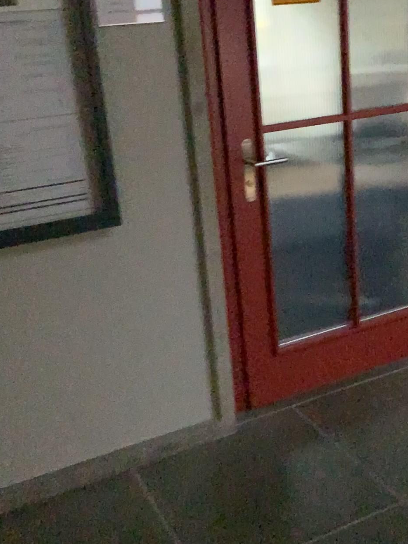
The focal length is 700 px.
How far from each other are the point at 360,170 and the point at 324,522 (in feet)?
7.34

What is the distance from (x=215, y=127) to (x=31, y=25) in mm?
675

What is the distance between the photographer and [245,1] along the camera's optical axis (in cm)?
234

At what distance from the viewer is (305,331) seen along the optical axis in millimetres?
2889

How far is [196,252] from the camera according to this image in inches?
96.7

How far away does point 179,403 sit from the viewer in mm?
2612

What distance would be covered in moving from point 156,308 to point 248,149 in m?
0.66

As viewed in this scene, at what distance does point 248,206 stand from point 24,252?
820 millimetres

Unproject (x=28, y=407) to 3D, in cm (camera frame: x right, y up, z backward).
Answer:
(-57, -44, -237)

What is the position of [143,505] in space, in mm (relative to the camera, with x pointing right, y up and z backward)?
(-192, -746, -2312)

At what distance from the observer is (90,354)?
2407 mm

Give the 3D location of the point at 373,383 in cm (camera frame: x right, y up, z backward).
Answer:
(70, -46, -290)

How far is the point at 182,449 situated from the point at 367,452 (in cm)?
65

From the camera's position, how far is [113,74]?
215 cm

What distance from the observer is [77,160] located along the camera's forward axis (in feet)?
7.29

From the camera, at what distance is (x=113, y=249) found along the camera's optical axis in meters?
2.34

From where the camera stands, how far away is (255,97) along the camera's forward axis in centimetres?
249

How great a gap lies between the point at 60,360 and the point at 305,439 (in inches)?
36.4
